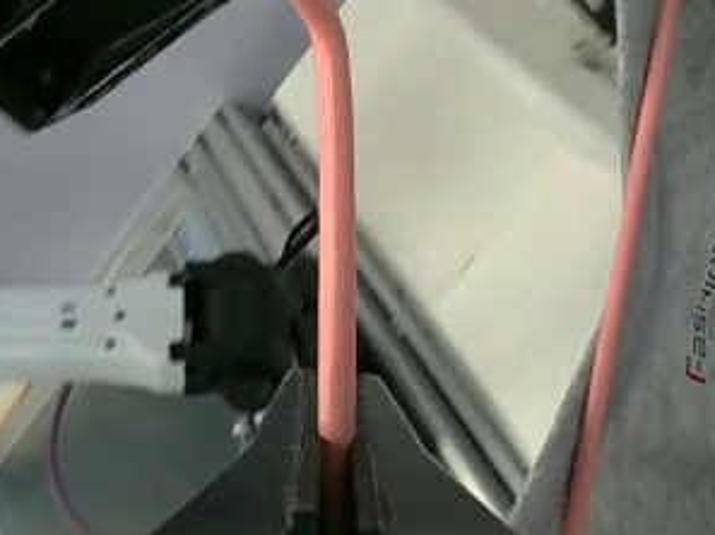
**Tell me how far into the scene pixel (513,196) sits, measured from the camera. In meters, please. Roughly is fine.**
0.62

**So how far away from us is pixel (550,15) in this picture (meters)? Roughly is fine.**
0.62

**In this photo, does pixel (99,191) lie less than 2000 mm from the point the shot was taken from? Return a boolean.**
true

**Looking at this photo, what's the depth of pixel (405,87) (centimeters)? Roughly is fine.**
72

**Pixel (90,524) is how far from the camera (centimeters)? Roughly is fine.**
84

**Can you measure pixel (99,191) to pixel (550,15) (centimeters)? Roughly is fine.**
45

